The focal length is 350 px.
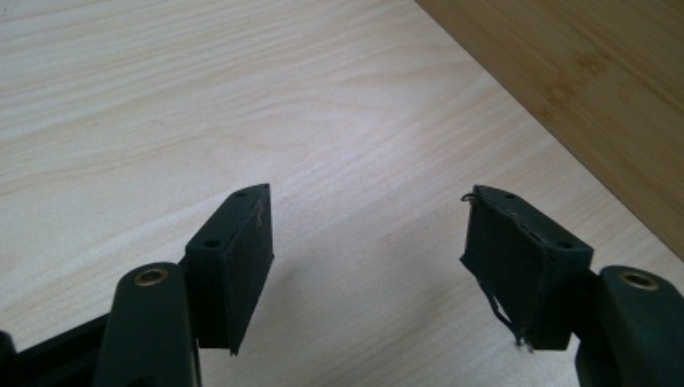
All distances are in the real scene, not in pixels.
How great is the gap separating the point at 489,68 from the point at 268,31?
0.107 metres

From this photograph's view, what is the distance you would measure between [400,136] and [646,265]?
0.316 ft

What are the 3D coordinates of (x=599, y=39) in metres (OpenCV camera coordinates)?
(0.086, -0.051, 0.115)

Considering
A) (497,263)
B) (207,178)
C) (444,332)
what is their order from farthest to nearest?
(207,178)
(444,332)
(497,263)

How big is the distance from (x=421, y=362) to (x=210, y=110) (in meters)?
0.122

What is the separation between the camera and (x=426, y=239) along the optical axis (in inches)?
4.76

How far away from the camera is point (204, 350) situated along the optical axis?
9.5cm

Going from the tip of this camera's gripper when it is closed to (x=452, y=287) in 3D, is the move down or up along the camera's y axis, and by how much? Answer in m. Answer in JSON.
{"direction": "down", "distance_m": 0.024}

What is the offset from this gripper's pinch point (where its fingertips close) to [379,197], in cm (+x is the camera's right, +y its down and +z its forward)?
(0.4, -0.5, 1.6)

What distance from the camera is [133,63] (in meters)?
0.157

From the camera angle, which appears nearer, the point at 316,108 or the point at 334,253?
the point at 334,253

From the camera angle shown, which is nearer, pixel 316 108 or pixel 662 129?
pixel 662 129

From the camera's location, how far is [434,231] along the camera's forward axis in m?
0.122

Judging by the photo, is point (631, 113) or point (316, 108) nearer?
point (631, 113)

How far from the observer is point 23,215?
11.9 centimetres

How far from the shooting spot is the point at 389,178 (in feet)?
0.434

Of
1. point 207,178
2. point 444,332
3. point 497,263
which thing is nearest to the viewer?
point 497,263

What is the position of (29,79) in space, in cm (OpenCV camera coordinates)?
(-13.4, -4.9, 15.0)

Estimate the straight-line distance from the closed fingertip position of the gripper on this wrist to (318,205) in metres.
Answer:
0.023

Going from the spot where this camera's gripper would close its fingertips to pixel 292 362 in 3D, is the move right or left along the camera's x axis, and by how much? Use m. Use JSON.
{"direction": "left", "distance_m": 0.024}

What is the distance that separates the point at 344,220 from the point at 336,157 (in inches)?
1.06

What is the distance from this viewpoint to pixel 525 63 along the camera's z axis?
14.3cm

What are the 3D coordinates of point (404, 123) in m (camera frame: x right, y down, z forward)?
(0.027, -0.029, 0.146)

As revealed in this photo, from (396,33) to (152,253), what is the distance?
14.7 cm

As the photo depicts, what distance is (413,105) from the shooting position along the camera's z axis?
151mm

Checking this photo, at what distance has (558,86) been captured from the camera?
0.134 m

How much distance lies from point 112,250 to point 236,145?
56 mm
